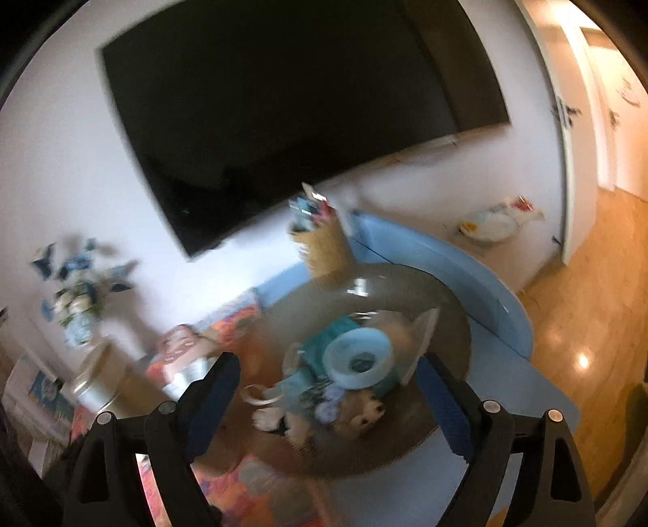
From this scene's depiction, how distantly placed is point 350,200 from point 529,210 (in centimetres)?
73.0

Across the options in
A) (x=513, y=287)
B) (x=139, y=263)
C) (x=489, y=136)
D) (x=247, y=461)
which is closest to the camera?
(x=247, y=461)

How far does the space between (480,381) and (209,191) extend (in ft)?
1.588

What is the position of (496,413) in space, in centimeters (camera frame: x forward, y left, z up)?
(6.0, -5.5, -4.1)

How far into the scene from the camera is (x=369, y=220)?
46.1 cm

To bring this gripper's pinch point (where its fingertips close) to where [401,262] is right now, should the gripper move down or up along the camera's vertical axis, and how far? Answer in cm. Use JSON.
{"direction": "up", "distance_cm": 7.9}

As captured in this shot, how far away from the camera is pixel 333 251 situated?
0.428 m

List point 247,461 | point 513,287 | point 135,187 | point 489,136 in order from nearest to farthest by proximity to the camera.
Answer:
point 247,461
point 135,187
point 489,136
point 513,287

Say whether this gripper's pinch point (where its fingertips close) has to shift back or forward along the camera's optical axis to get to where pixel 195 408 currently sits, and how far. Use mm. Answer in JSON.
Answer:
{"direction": "back", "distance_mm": 60}

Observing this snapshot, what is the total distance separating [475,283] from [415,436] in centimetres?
18.9

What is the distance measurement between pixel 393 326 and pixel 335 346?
7.2cm

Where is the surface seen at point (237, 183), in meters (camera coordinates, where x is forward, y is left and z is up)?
(0.388, 0.155, 0.179)

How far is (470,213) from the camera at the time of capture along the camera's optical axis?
0.743 meters

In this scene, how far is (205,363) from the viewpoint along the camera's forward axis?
31.8 cm

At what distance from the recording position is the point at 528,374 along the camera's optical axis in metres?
0.196

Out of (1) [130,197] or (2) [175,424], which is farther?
(1) [130,197]

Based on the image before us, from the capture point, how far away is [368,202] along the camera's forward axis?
60.5 centimetres

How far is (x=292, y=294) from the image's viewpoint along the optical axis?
0.359 meters

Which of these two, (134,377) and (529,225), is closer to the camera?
(134,377)

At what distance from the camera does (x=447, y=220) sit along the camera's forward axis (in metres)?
0.720

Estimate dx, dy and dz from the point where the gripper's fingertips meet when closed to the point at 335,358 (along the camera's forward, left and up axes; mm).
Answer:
(125, -8, -38)

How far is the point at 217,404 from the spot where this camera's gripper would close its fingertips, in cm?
6.5

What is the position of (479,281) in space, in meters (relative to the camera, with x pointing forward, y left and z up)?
(0.252, -0.177, 0.007)

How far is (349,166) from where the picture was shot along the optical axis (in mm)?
441

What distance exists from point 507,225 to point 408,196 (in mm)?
374

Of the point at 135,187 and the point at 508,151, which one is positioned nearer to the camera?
the point at 135,187

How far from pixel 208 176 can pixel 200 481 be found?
1.529 feet
